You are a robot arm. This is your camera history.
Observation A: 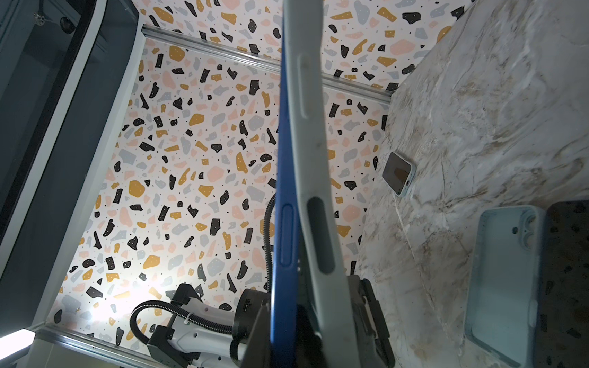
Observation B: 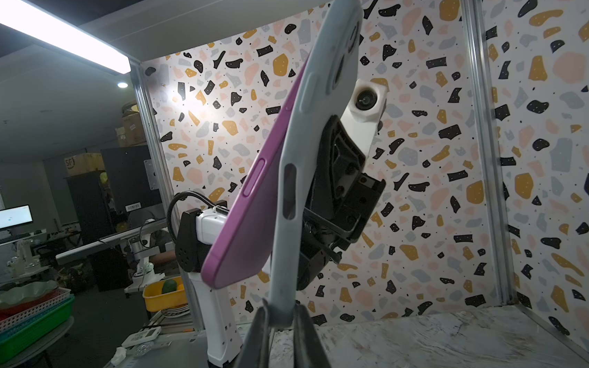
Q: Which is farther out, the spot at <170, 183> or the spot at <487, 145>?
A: the spot at <170, 183>
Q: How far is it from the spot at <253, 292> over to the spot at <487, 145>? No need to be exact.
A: 34 inches
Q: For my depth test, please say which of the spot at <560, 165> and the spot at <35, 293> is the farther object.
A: the spot at <35, 293>
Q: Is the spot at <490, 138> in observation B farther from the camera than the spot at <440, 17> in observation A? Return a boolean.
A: true
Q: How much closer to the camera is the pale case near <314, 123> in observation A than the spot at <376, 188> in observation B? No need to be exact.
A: 6 inches
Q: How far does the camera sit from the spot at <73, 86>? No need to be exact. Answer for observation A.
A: 67 inches
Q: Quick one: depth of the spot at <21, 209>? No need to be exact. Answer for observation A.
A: 61 inches
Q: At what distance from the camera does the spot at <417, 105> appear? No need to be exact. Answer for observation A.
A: 24 inches
